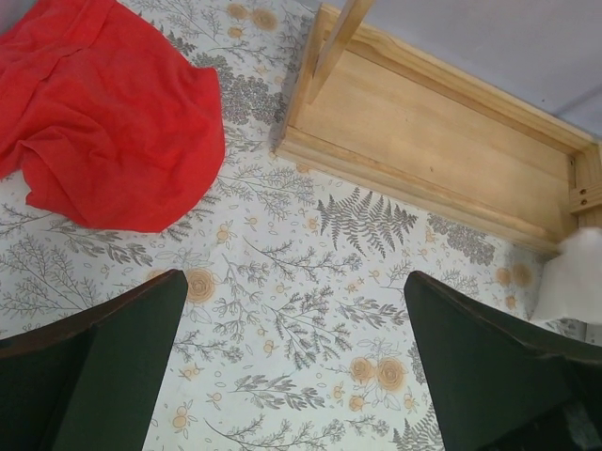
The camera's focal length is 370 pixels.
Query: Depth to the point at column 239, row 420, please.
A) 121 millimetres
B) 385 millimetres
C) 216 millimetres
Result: B
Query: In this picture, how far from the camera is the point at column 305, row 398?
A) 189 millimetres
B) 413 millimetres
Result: B
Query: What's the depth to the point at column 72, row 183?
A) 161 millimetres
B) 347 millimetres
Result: B
